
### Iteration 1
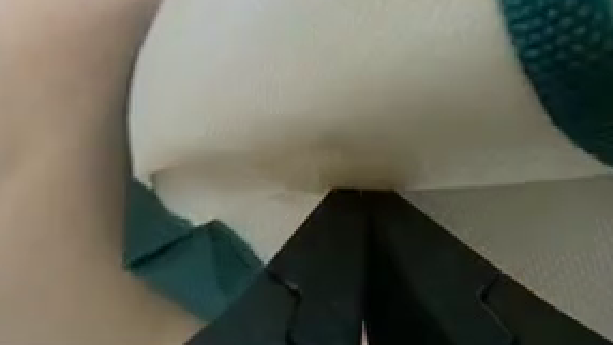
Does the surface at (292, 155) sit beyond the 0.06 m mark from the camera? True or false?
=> true
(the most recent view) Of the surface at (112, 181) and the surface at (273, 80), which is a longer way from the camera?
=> the surface at (112, 181)

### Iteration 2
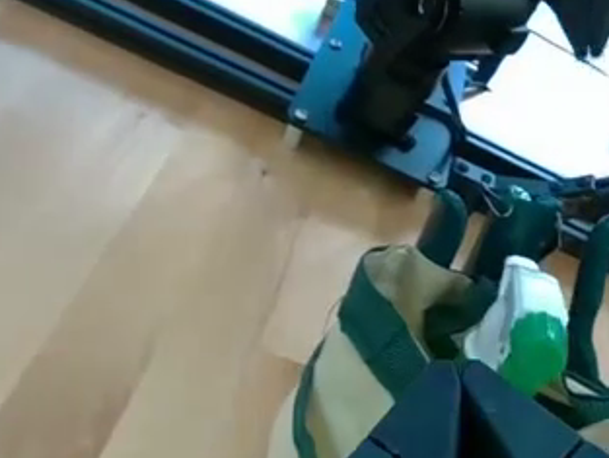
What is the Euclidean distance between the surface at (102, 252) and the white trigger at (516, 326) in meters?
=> 0.258 m
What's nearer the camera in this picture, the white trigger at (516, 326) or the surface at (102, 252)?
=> the white trigger at (516, 326)
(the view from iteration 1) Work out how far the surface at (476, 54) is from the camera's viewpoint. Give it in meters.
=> 0.083 m
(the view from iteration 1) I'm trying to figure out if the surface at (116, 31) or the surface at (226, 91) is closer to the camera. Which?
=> the surface at (226, 91)
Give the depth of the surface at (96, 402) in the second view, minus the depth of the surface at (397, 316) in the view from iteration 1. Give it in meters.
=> 0.226 m
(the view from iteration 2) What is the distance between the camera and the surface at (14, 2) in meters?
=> 0.471 m
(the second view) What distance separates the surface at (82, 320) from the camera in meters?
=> 0.333 m
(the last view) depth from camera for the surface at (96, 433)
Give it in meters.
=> 0.298 m
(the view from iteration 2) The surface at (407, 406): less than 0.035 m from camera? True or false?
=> false
